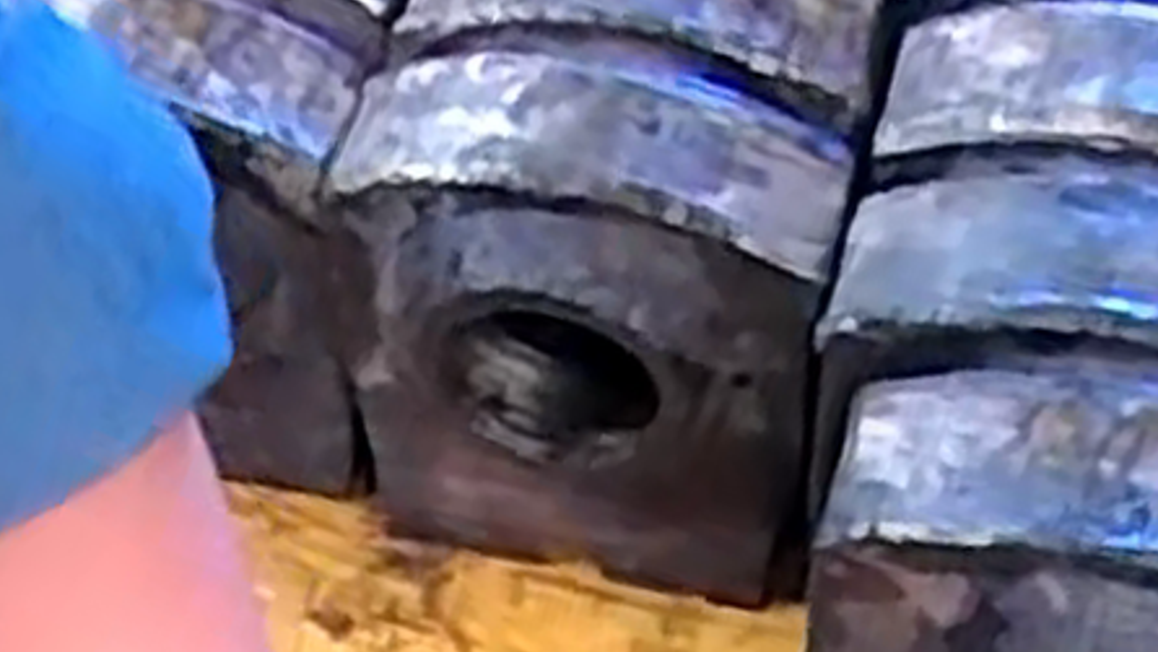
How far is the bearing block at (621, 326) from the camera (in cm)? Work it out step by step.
Endpoints: (604, 50), (607, 576)
Actual span ≈ 16.7 cm
Apparent span = √((607 − 604)² + (576 − 50)²) = 526 px
Focal length ≈ 2040 px
Depth = focal length × actual span ÷ apparent span = 2040 × 16.7 ÷ 526 = 64.8 cm
